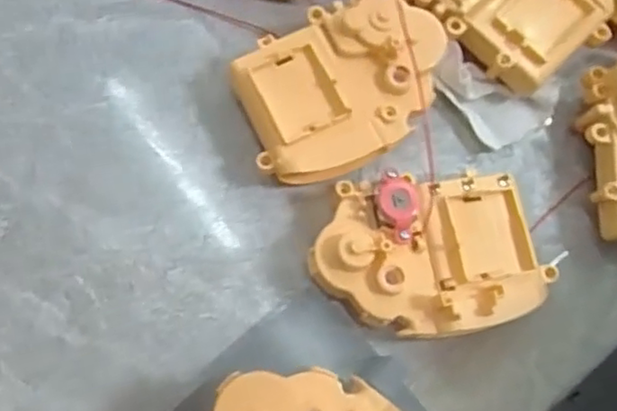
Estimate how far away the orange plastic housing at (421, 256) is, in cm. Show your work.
Edge pixels: (307, 259), (566, 253)
Real size ≈ 11.7 cm
Size in pixels = √((566 − 307)² + (259 − 253)²) = 259 px
Focal length ≈ 650 px
Distance from the camera = focal length × real size ÷ size in pixels = 650 × 11.7 ÷ 259 = 29.4 cm
